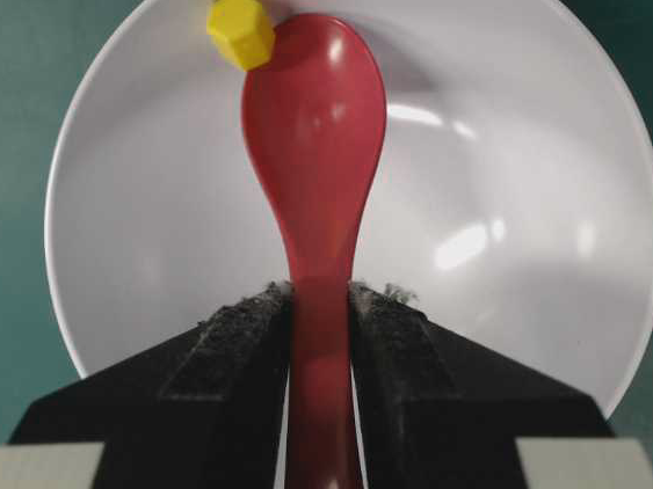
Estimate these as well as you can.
depth of the spot at x=216, y=258
Give it in centimeters. Number only. 22.6
Tell me the distance from the viewpoint to the spot at x=421, y=217. Give it in centimeters. Number only. 23.1
Kindly provide the distance between the spot at x=307, y=409 and the spot at x=544, y=262. Give it in centimeters. Number only. 9.7
Camera distance of the spot at x=162, y=150 in centimeters? Number only. 21.4
How far does the spot at x=544, y=262 lie from the point of view of this shot in centimeters? Number only. 21.7
Which one is deeper in the image, the spot at x=307, y=409 or the spot at x=8, y=35? spot at x=8, y=35
